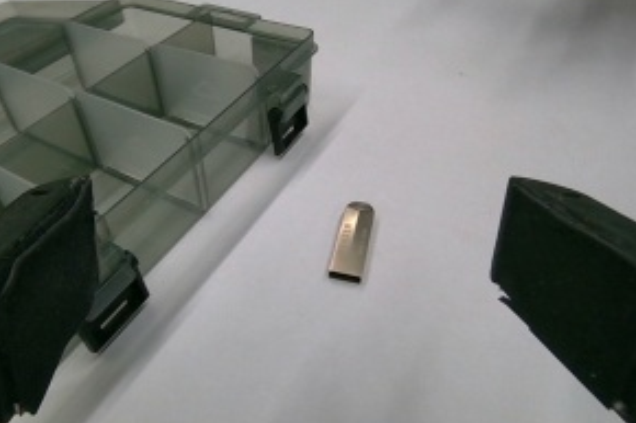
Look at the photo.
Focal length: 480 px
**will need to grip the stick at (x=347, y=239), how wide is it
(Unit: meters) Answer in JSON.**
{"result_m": 0.013}

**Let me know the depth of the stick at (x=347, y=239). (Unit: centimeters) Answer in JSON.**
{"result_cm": 18.6}

